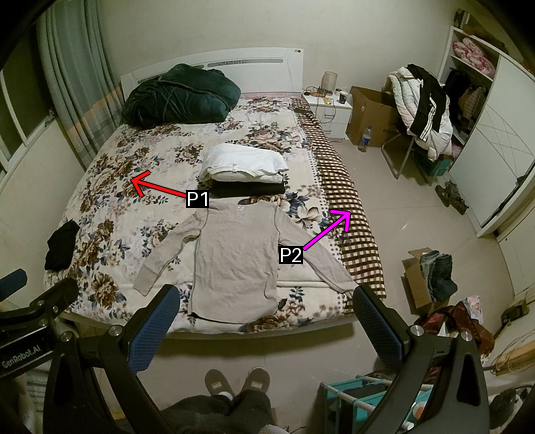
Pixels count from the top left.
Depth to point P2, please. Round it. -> Approximately 84 cm.
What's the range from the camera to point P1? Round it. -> Approximately 95 cm.
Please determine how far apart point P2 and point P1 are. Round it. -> Approximately 111 cm.
